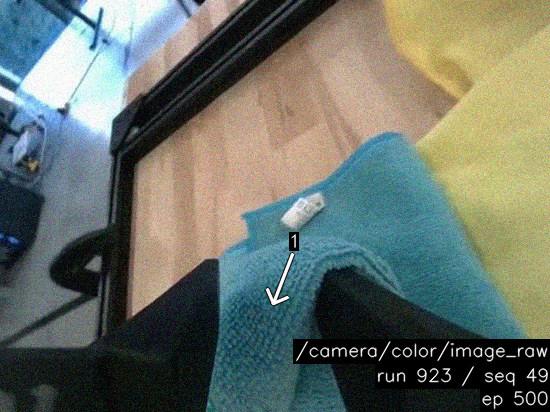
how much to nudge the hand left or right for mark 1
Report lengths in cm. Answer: right by 0.1
